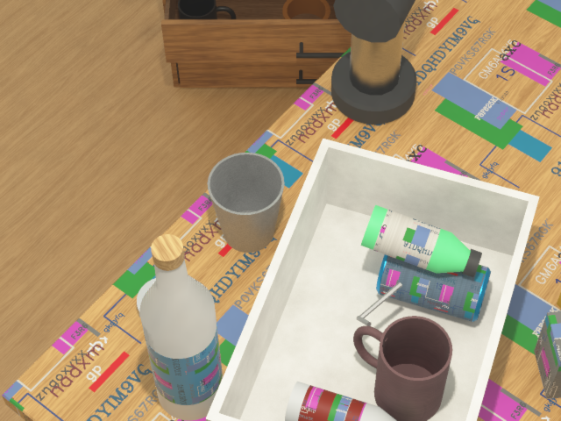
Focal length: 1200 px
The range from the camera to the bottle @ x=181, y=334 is 1.19 m.
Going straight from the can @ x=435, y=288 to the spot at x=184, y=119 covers 1.30 m.
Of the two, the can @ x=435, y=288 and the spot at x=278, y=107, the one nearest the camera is the can @ x=435, y=288.
